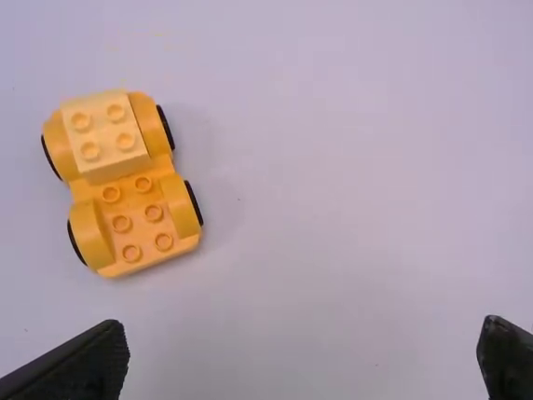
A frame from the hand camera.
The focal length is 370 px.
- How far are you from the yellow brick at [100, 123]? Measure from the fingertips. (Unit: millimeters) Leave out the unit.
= 145
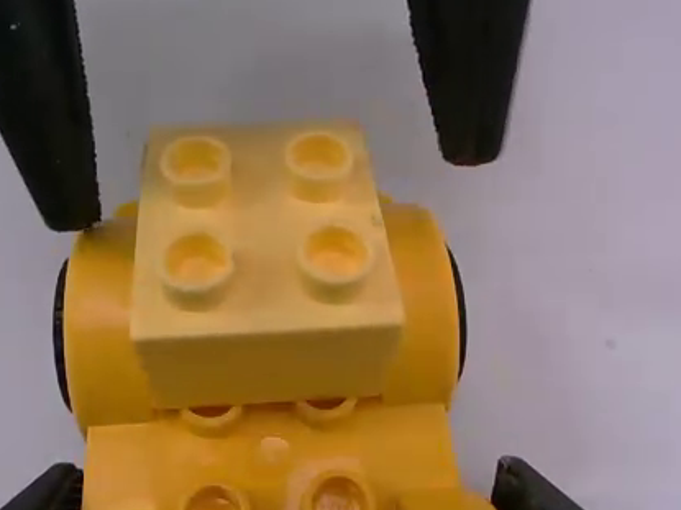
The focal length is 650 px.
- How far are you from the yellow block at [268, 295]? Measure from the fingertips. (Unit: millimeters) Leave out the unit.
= 37
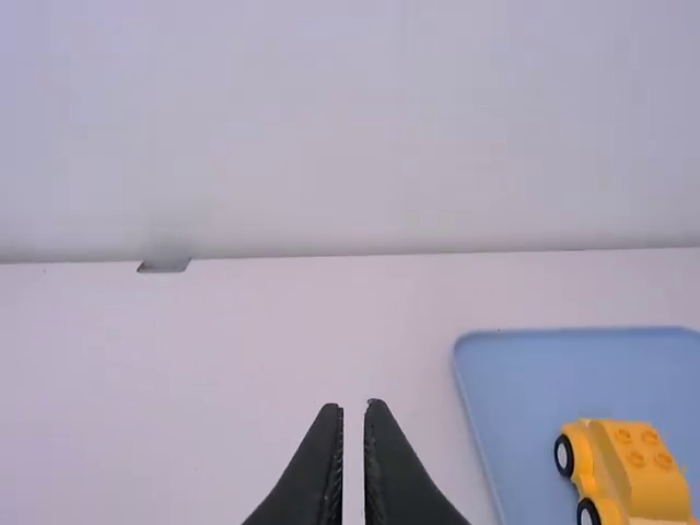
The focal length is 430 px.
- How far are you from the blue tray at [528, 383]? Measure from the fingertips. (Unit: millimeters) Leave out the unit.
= 350
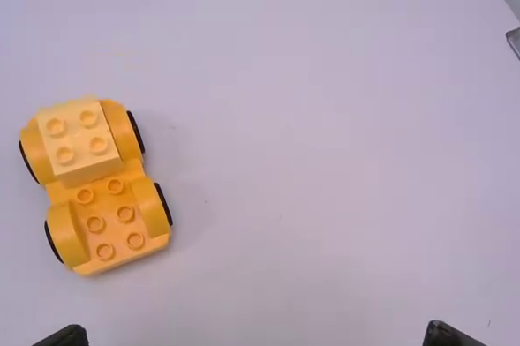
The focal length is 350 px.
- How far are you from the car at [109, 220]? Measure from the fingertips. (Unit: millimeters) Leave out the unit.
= 120
